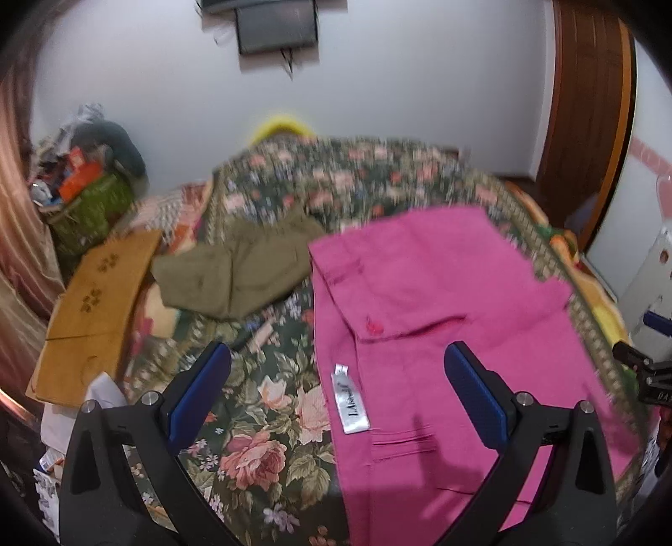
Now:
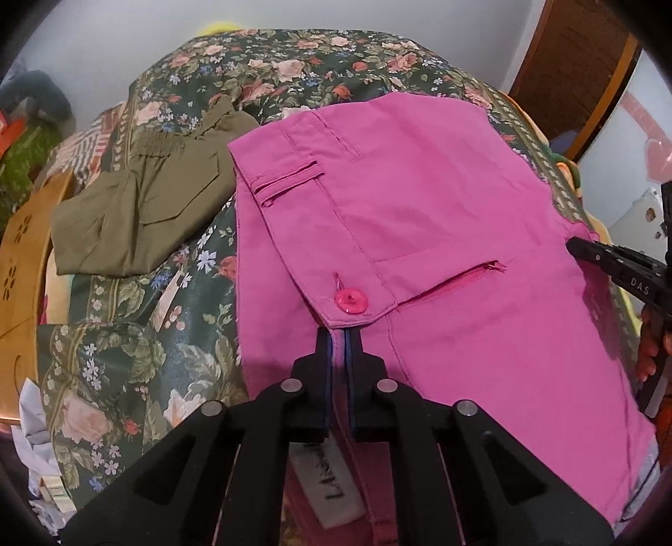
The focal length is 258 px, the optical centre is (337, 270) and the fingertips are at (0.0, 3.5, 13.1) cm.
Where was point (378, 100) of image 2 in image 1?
[400, 216]
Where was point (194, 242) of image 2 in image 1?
[278, 304]
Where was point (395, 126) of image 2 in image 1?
[409, 235]
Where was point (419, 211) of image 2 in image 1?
[417, 288]
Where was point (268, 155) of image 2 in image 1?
[332, 255]
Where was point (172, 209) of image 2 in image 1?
[261, 281]
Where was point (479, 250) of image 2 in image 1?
[454, 311]
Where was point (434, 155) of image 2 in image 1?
[433, 252]
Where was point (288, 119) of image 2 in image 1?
[344, 232]
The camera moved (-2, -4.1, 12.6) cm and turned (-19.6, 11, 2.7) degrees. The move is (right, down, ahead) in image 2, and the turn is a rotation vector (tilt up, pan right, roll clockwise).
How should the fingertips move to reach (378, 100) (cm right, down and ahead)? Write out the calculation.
In image 1: (400, 216)
Lens distortion: too large to triangulate
Estimated depth ≈ 20.2 cm
Right of the camera ≈ 3.8 cm
Down from the camera ≈ -16.0 cm
From the fingertips = (right, down, depth) - fingertips = (3.8, -16.0, 20.2) - (0.0, 3.5, 13.1) = (3.8, -19.5, 7.1) cm
Between the fingers? no
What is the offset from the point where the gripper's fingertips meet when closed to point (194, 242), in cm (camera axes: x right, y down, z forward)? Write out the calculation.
In image 1: (278, 304)
Lens distortion: too large to triangulate
Estimated depth ≈ 22.5 cm
Right of the camera ≈ -14.1 cm
Down from the camera ≈ -2.7 cm
From the fingertips = (right, down, depth) - fingertips = (-14.1, -2.7, 22.5) - (0.0, 3.5, 13.1) = (-14.1, -6.2, 9.4) cm
Between the fingers? no
